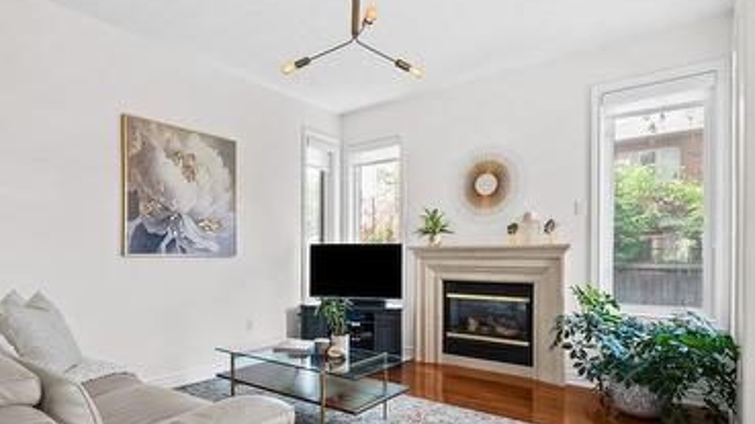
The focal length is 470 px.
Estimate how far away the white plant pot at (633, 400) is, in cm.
308.4
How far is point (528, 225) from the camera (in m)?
4.08
